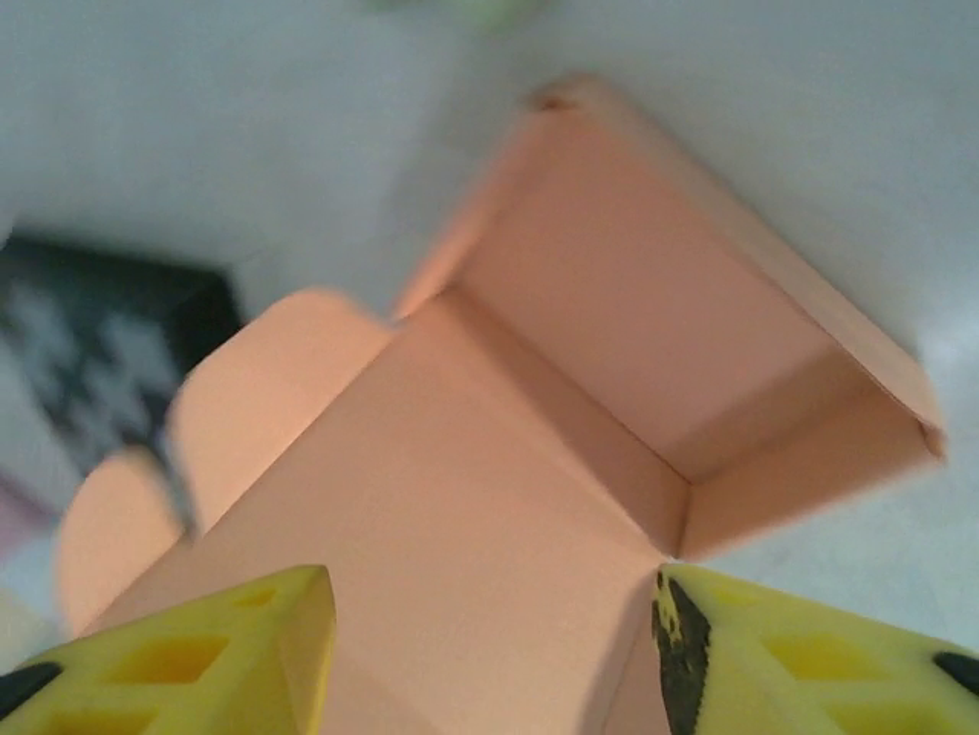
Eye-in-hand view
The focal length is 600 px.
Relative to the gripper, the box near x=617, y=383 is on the right.
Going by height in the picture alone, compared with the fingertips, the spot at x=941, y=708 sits lower.
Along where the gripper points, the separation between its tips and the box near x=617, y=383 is 16 cm.
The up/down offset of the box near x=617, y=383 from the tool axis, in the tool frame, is 4 cm down.
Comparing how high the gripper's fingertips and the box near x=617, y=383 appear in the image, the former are lower.
